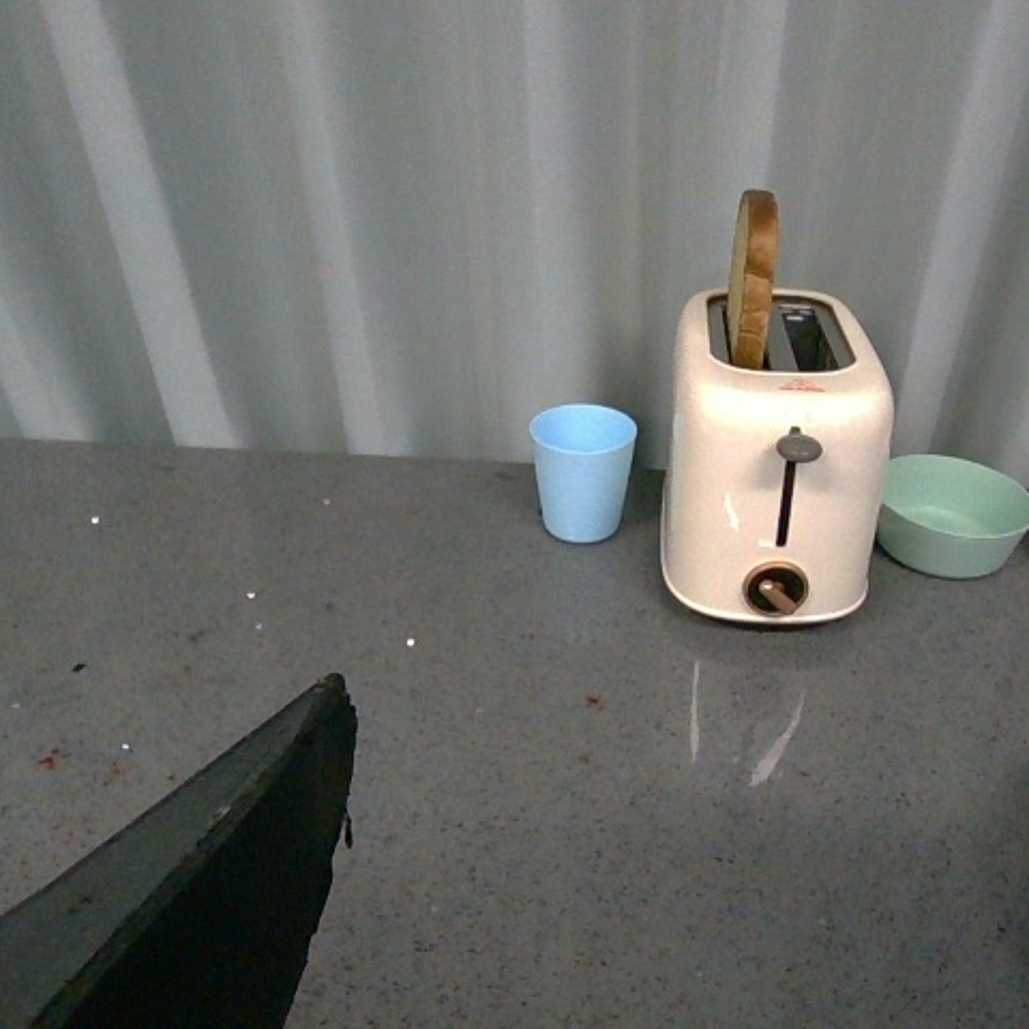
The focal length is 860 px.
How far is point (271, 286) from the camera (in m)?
0.703
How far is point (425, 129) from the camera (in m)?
0.628
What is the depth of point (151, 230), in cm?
64.5
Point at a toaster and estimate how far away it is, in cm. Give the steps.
Position in the image: (779, 459)
Edge pixels: (669, 448), (887, 465)
Span in pixels = sqrt((887 - 669)^2 + (465 - 448)^2) = 219 px
Actual span ≈ 13.0 cm
Distance = focal length * actual span / span in pixels = 860 * 13.0 / 219 = 51.1 cm
